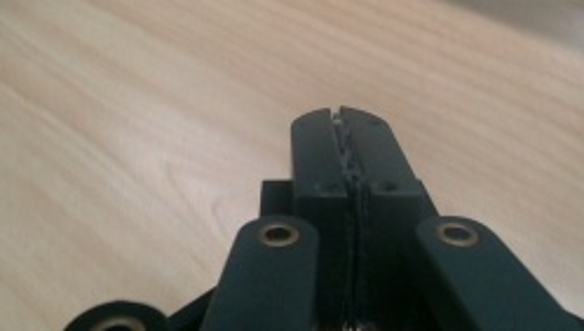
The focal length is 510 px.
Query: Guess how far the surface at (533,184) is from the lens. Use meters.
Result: The camera is 0.206 m from the surface at (533,184).
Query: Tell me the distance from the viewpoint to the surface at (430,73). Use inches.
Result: Somewhere near 9.4 in.
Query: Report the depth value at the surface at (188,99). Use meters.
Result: It's about 0.242 m away.
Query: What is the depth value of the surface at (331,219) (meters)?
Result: 0.082 m or so.
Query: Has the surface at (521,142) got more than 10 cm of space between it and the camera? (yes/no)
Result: yes
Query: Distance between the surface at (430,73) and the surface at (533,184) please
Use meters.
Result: Estimated: 0.068 m.
